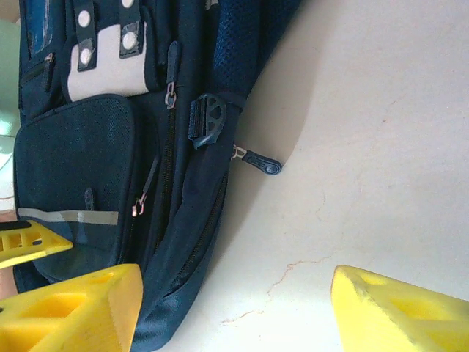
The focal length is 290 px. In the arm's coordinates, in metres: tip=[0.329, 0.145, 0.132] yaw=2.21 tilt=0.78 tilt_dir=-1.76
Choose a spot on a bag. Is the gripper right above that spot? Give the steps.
Bag: pixel (135, 87)
Spot straight below the gripper: (334, 238)
Offset right in the image: about -0.132 m
Offset up in the image: about 0.111 m
Image right, in the arm's axes = (cos(yaw), sin(yaw)) = (cos(2.21), sin(2.21)) = (-0.597, 0.803)
Image up, in the arm's axes = (-sin(yaw), cos(yaw)) = (-0.803, -0.597)
Move = offset right * image right + offset up * image up = -0.132 * (-0.597, 0.803) + 0.111 * (-0.803, -0.597) = (-0.010, -0.172) m
Goal = tip + move = (0.329, 0.145) + (-0.010, -0.172) = (0.319, -0.027) m
Distance to move = sqrt((-0.010)^2 + (-0.172)^2) = 0.172 m
Lined up (within 0.02 m)? 0.172 >= 0.02, so no
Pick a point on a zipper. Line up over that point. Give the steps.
Zipper: pixel (267, 165)
Spot straight below the gripper: (334, 238)
Offset right in the image: about -0.046 m
Offset up in the image: about 0.050 m
Image right, in the arm's axes = (cos(yaw), sin(yaw)) = (cos(2.21), sin(2.21)) = (-0.597, 0.803)
Image up, in the arm's axes = (-sin(yaw), cos(yaw)) = (-0.803, -0.597)
Move = offset right * image right + offset up * image up = -0.046 * (-0.597, 0.803) + 0.050 * (-0.803, -0.597) = (-0.013, -0.067) m
Goal = tip + move = (0.329, 0.145) + (-0.013, -0.067) = (0.316, 0.078) m
Distance to move = sqrt((-0.013)^2 + (-0.067)^2) = 0.068 m
Already lined up (within 0.02 m)? 0.068 >= 0.02, so no
